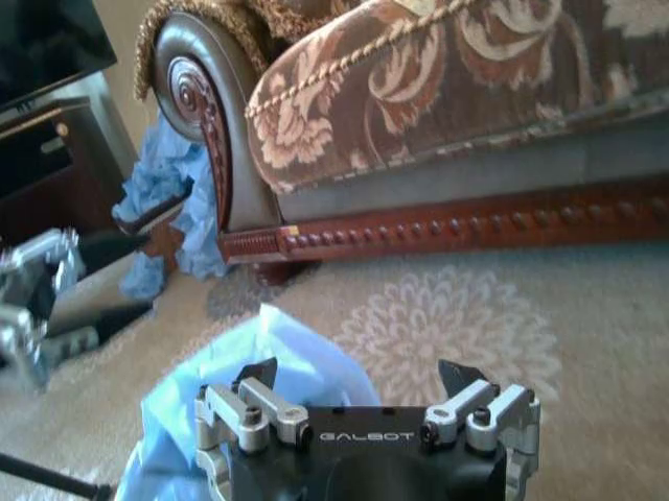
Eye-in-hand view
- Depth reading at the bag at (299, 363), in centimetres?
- about 30.0 cm
